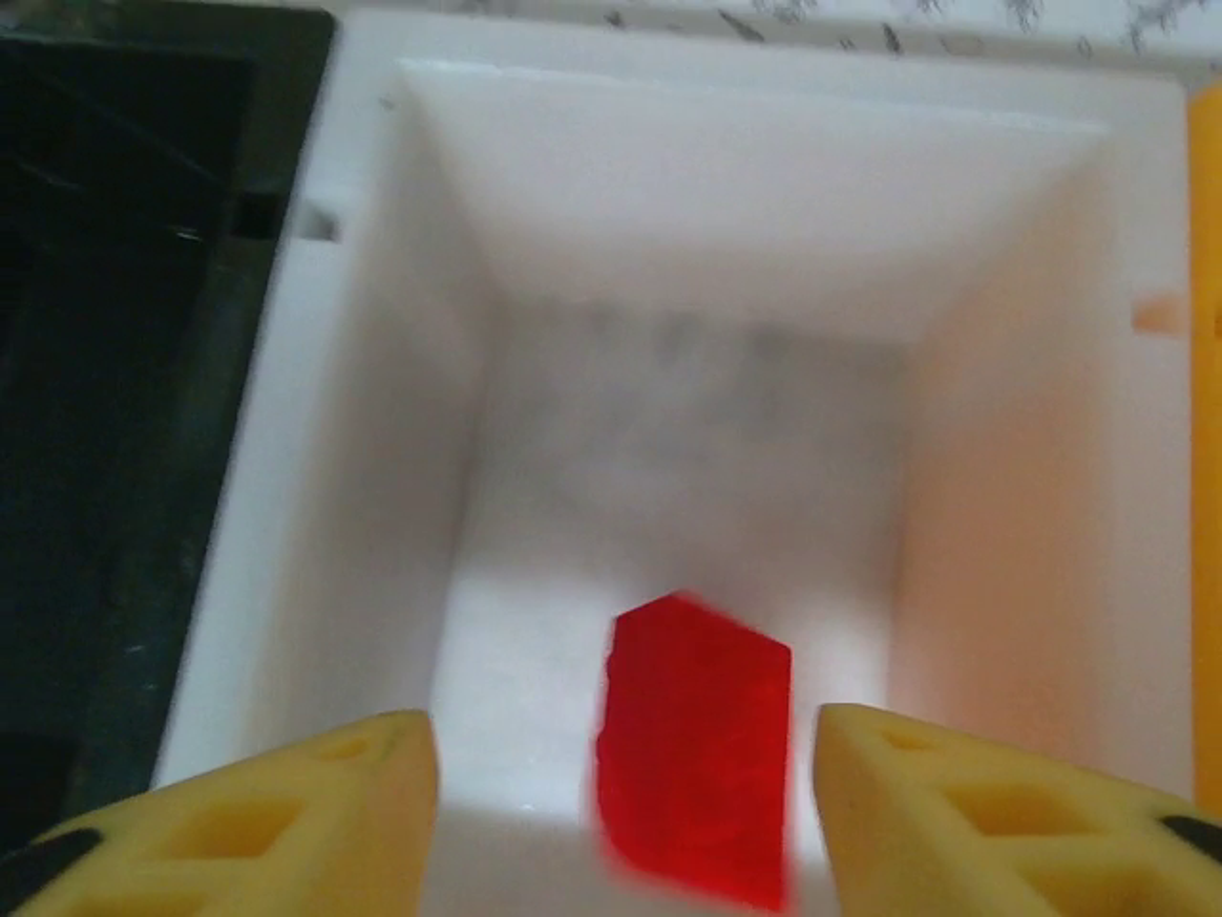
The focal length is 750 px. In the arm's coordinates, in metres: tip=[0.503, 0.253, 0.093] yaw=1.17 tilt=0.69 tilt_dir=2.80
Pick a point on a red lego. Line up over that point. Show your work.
Red lego: pixel (692, 747)
Where the gripper would land: (635, 718)
Gap right in the image ≈ 0.010 m
Gap up in the image ≈ -0.006 m
Image right, in the arm's axes = (cos(yaw), sin(yaw)) = (cos(1.17), sin(1.17)) = (0.390, 0.921)
Image up, in the arm's axes = (-sin(yaw), cos(yaw)) = (-0.921, 0.390)
Move = gap right × image right + gap up × image up = 0.010 × (0.390, 0.921) + (-0.006) × (-0.921, 0.390) = (0.009, 0.007) m
Target = tip + move = (0.503, 0.253) + (0.009, 0.007) = (0.512, 0.260) m
Length of the move = √(0.009² + 0.007²) = 0.011 m
Already lined up (within 0.02 m)? 0.011 < 0.02, so yes
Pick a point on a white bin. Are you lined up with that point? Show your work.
White bin: pixel (764, 213)
Where the gripper would land: (635, 718)
Gap right in the image ≈ 0.025 m
Gap up in the image ≈ 0.082 m
Image right, in the arm's axes = (cos(yaw), sin(yaw)) = (cos(1.17), sin(1.17)) = (0.390, 0.921)
Image up, in the arm's axes = (-sin(yaw), cos(yaw)) = (-0.921, 0.390)
Move = gap right × image right + gap up × image up = 0.025 × (0.390, 0.921) + 0.082 × (-0.921, 0.390) = (-0.066, 0.055) m
Target = tip + move = (0.503, 0.253) + (-0.066, 0.055) = (0.437, 0.308) m
Length of the move = √((-0.066)² + 0.055²) = 0.086 m
Lined up (within 0.02 m)? 0.086 ≥ 0.02, so no
